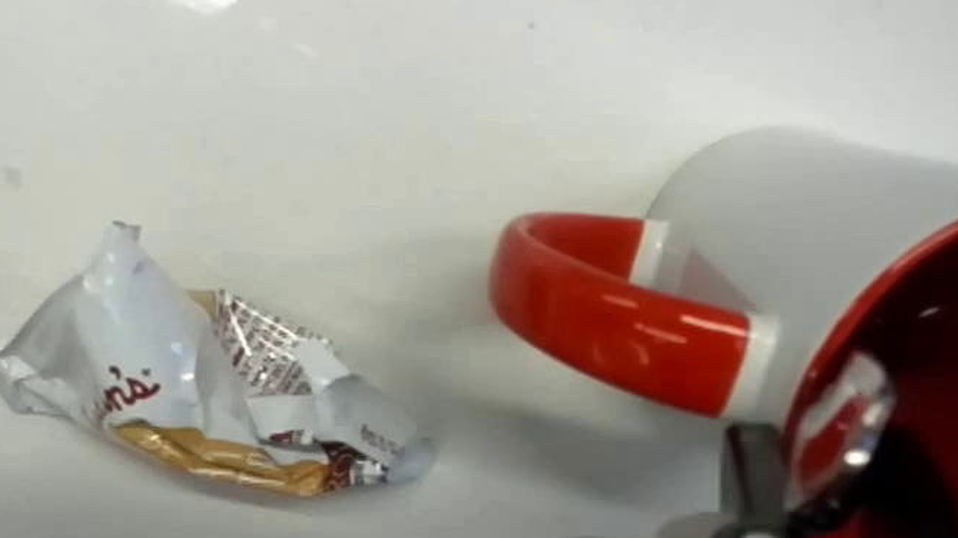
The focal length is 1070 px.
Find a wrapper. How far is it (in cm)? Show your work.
Position in the image: (170, 366)
Edges: (45, 301), (358, 485)
Span in the image = sqrt((358 - 45)^2 + (485 - 301)^2) = 363 px
Actual span: about 7.3 cm
Distance from the camera = focal length * actual span / span in the image = 1070 * 7.3 / 363 = 21.5 cm
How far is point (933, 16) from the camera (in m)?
0.262
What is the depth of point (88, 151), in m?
0.230
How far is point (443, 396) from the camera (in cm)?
27.1
